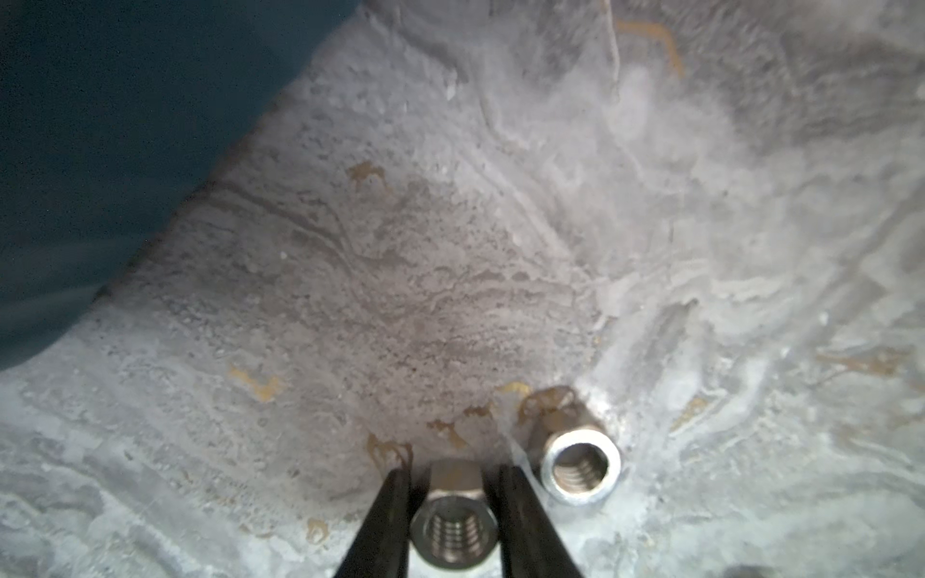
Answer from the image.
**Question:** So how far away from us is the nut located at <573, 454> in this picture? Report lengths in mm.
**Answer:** Estimated at 92 millimetres.

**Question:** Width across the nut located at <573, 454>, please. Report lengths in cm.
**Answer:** 2.8 centimetres wide.

